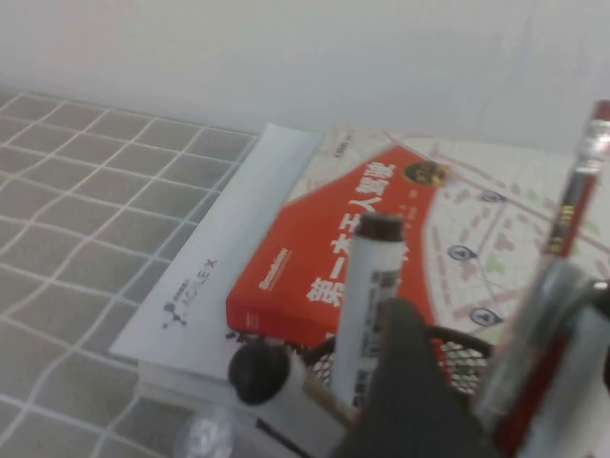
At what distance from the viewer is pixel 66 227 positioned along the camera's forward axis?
0.424m

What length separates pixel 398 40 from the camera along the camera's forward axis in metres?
0.410

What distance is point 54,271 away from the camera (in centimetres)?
38.7

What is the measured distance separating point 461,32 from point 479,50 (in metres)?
0.017

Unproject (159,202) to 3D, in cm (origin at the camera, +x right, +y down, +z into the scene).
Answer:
(-10.6, -2.5, 44.5)

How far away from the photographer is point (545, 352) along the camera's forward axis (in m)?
0.142

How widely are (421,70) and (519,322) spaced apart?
1.005ft

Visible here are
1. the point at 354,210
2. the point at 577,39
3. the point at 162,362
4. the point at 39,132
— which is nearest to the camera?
the point at 162,362

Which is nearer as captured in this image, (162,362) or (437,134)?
(162,362)

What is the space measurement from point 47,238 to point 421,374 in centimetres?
38.8

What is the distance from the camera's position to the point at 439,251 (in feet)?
0.981

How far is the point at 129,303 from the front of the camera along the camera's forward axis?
0.359 meters

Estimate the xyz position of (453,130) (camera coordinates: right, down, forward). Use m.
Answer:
(0.118, -0.079, 0.436)

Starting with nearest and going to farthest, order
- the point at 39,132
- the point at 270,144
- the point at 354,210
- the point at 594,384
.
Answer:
1. the point at 594,384
2. the point at 354,210
3. the point at 270,144
4. the point at 39,132

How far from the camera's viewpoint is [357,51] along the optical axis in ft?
1.397

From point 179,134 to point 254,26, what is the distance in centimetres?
13.1

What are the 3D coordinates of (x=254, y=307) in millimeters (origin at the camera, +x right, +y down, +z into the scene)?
(-20, 34, 268)

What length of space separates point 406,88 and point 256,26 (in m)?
0.124

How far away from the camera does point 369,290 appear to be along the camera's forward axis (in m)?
0.170

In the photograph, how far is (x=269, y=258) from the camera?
29.5 cm

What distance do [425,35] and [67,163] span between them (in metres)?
0.310

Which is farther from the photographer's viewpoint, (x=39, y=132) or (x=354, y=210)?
(x=39, y=132)

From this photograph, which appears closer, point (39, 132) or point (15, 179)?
point (15, 179)
